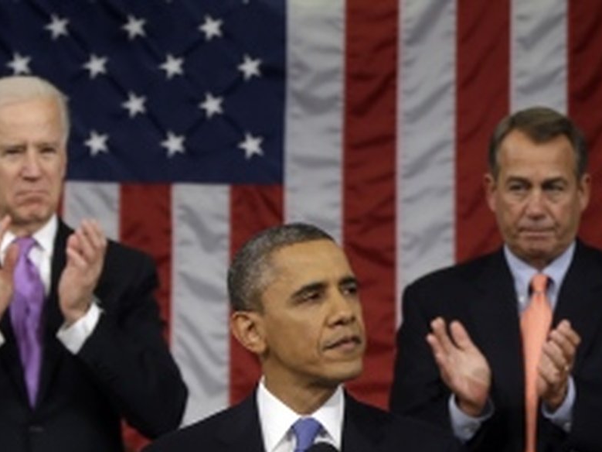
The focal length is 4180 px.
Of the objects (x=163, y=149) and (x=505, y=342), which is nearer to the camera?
(x=505, y=342)

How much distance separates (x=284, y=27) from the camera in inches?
554

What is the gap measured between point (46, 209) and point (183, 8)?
3622 mm

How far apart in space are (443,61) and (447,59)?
0.06 ft

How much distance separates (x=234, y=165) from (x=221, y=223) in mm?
200

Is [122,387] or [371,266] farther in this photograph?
[371,266]

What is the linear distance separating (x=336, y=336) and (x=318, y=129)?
5.71 metres

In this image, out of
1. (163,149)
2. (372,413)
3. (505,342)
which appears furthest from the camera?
(163,149)

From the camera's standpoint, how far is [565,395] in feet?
32.4

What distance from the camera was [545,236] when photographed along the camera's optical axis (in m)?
10.4

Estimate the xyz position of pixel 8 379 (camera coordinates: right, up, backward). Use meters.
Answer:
(-0.72, -0.38, -10.36)

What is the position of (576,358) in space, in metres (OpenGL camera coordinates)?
(0.68, -0.33, -10.31)

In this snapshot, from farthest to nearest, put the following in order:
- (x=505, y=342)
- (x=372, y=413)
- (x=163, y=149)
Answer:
(x=163, y=149)
(x=505, y=342)
(x=372, y=413)

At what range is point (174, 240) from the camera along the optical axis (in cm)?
1406

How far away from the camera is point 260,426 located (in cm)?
854

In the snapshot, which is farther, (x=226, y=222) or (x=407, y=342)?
(x=226, y=222)

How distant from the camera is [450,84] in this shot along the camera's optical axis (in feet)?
46.5

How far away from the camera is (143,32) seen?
45.8 feet

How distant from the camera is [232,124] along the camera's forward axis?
46.0 feet

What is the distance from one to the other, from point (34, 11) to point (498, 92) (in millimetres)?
1602

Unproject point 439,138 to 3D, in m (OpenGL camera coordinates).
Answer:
(0.47, 0.29, -14.13)

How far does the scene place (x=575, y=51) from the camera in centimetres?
1416

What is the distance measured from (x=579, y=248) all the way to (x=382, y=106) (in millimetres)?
3547
